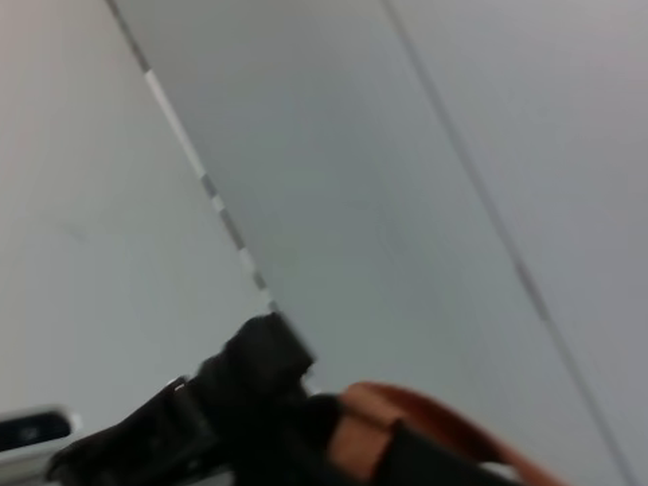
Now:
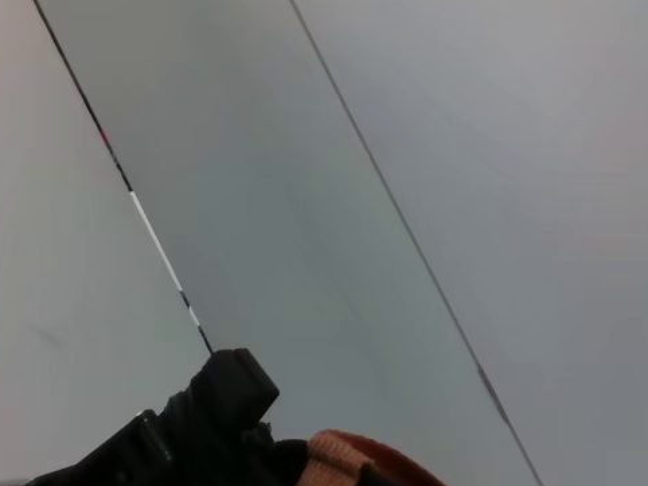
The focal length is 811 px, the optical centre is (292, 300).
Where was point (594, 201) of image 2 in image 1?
out of view
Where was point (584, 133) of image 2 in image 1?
[647, 11]
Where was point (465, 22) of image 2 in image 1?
out of view
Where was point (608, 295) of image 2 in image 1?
out of view
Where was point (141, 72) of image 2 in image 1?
out of view
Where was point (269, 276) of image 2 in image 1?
[297, 164]
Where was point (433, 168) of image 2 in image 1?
[476, 49]
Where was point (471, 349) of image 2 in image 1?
[509, 244]
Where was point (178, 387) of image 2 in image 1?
[205, 277]
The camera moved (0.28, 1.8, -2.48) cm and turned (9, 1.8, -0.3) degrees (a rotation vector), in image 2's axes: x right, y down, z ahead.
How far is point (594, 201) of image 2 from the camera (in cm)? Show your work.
In image 1: out of view, so can't triangulate
Depth by eye ≈ 52.9 cm
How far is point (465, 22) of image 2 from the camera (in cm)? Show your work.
In image 1: out of view, so can't triangulate
Depth by eye ≈ 55.4 cm
